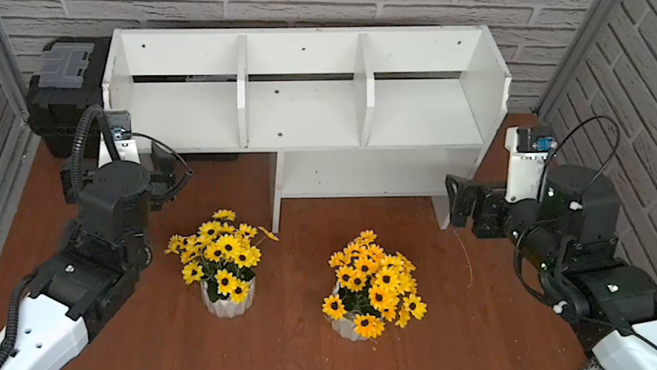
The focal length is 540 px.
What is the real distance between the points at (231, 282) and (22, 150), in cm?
63.3
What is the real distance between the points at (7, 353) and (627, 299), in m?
0.565
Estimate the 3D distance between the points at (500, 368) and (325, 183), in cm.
40.8
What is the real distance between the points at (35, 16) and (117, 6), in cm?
17.3
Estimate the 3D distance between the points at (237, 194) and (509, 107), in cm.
52.3
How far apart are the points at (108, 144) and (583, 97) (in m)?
1.008
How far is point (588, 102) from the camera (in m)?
1.118
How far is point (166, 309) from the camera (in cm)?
93.5
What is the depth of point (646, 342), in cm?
47.2
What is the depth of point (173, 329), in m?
0.916
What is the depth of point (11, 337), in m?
0.487
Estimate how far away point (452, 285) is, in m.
0.967
